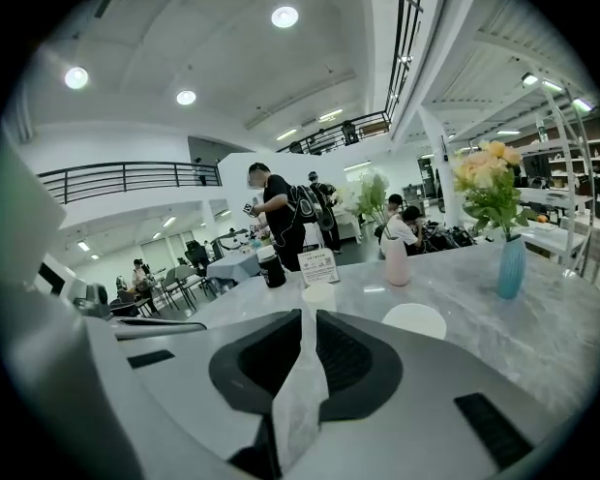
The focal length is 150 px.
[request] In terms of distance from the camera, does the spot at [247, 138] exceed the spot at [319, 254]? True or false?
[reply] true
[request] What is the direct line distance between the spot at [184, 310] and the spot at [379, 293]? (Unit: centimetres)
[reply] around 341 cm
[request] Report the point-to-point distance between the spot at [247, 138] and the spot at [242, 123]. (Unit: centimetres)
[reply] around 70 cm
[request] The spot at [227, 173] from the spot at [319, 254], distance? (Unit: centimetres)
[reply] around 469 cm
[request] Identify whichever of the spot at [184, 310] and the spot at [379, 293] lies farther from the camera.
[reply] the spot at [184, 310]
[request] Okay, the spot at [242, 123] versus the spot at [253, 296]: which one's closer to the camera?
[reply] the spot at [253, 296]
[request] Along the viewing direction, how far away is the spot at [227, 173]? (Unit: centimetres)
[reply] around 402 cm
